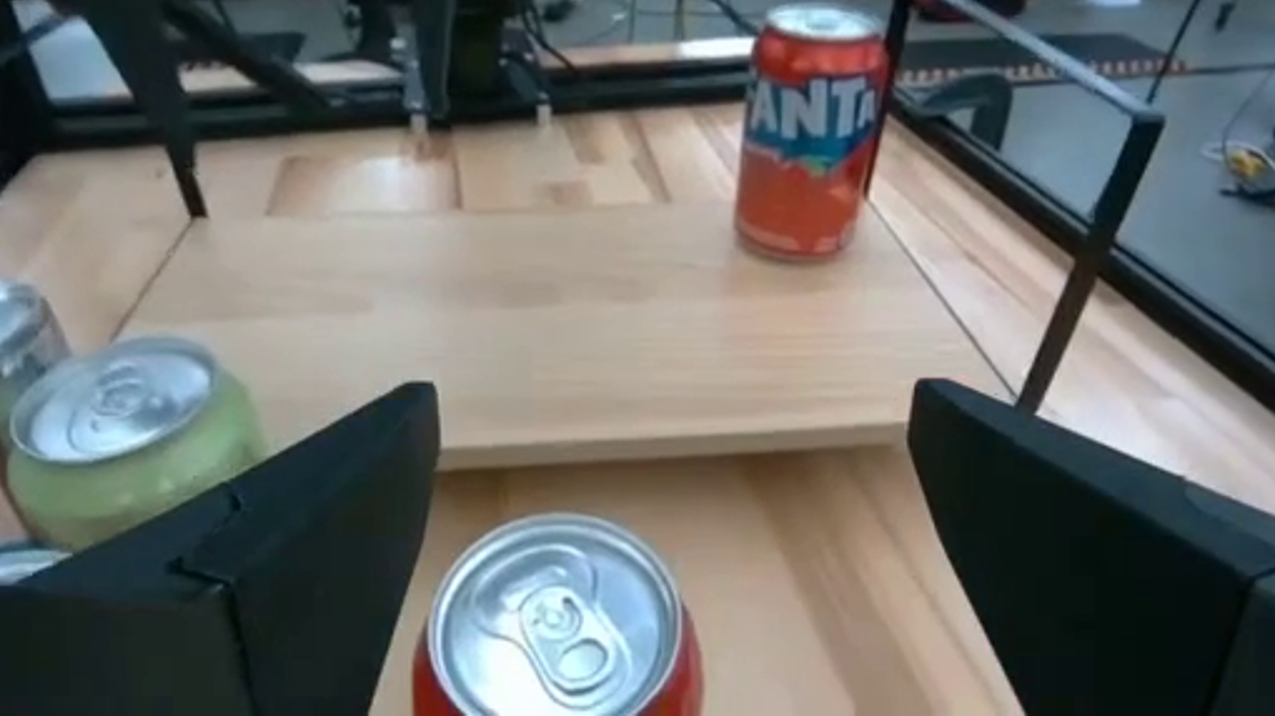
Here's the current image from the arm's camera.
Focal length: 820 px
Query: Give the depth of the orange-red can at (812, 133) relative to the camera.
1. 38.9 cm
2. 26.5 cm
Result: 1
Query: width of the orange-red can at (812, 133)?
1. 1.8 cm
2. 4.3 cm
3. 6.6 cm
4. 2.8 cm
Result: 3
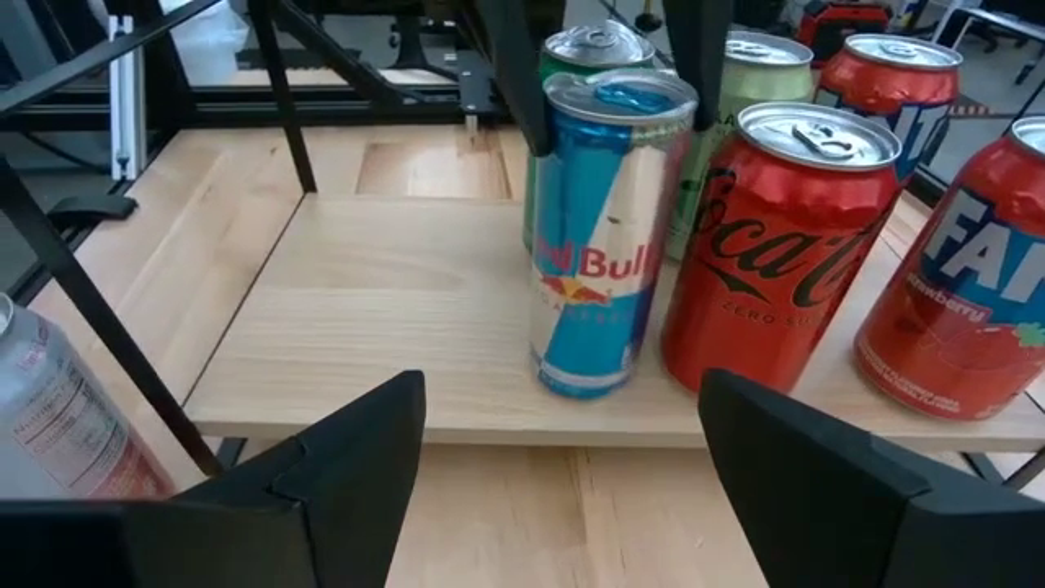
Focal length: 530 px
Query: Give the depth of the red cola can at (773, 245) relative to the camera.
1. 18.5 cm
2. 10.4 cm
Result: 1
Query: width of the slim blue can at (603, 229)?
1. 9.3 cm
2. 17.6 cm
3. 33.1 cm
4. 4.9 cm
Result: 4
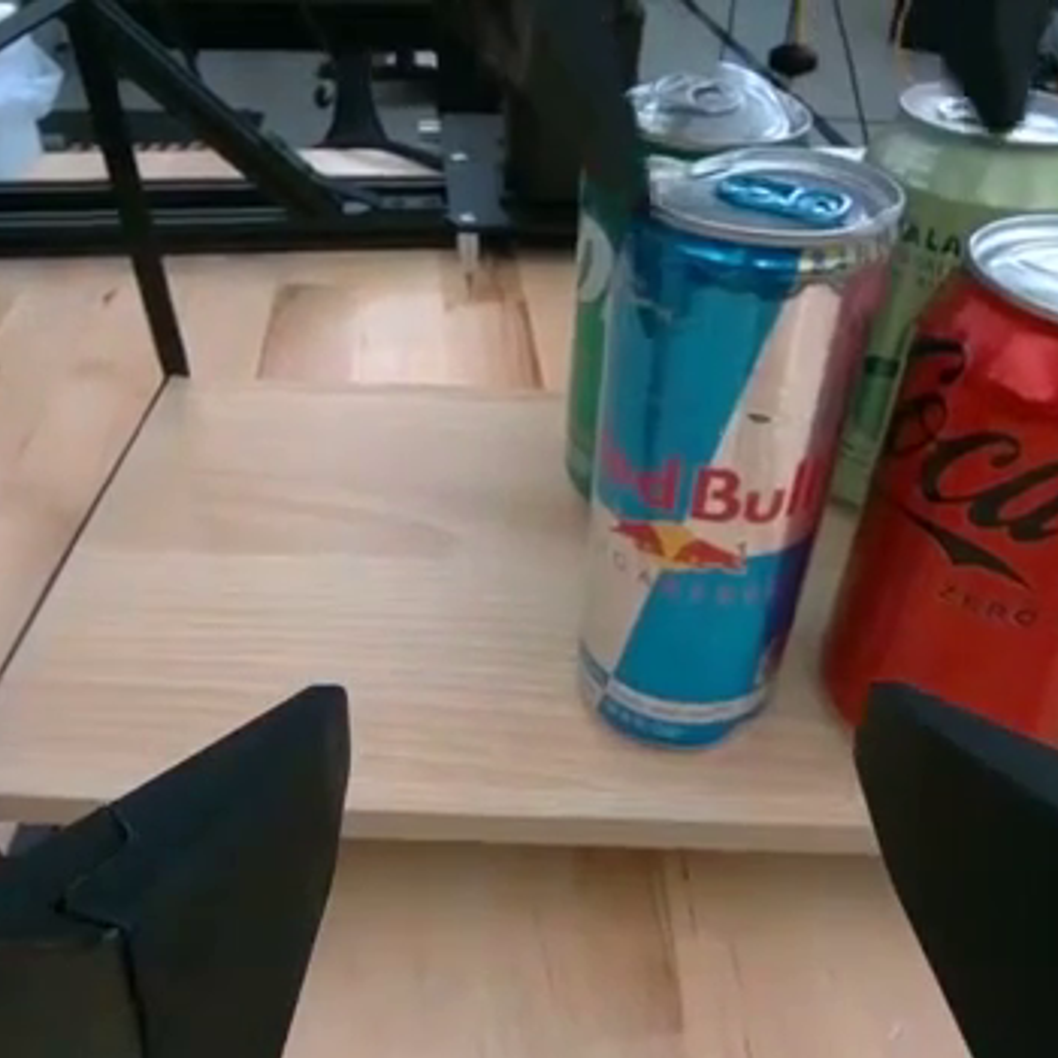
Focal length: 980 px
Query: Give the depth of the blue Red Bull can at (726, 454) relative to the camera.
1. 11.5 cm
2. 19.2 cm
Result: 2
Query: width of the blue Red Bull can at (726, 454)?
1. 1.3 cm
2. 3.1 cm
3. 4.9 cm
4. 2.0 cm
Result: 3
